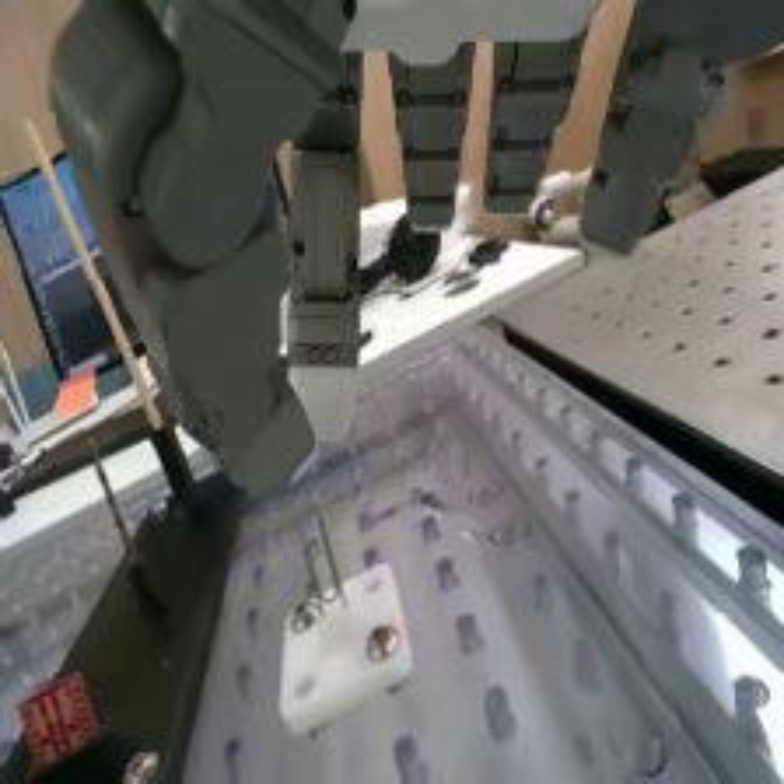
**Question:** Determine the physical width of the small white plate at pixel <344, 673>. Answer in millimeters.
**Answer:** Approximately 39 mm.

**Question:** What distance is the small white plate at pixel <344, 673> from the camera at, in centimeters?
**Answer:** Approximately 13.8 cm.

